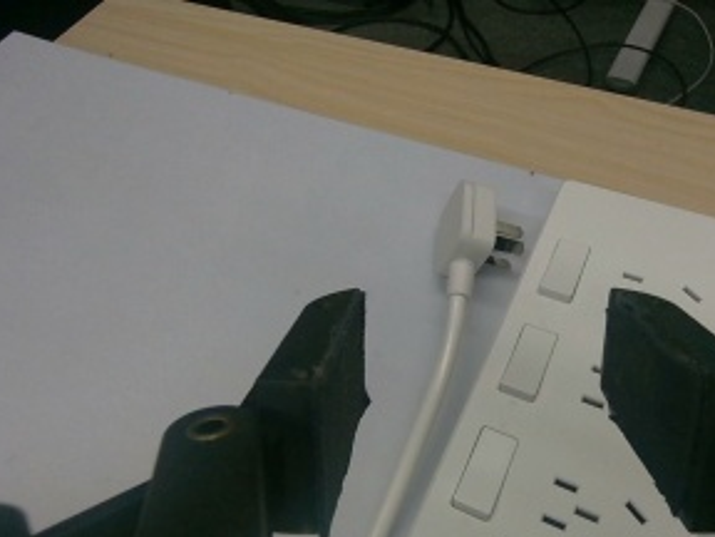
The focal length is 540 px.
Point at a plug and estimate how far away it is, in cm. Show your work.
Position in the image: (475, 237)
Endpoints: (434, 259), (495, 216)
Size in the image = √((495 − 434)² + (259 − 216)²) = 75 px
Actual size ≈ 3.4 cm
Depth = focal length × actual size / size in the image = 540 × 3.4 / 75 = 24.5 cm
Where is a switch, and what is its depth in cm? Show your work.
Position in the image: (475, 498)
Endpoints: (470, 512), (501, 434)
Size in the image = √((501 − 470)² + (512 − 434)²) = 84 px
Actual size ≈ 2.8 cm
Depth = focal length × actual size / size in the image = 540 × 2.8 / 84 = 18.0 cm
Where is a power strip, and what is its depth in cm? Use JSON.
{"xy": [544, 520], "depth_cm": 17.6}
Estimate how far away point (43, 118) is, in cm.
34.3
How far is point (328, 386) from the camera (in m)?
0.075
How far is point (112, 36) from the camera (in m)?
0.420
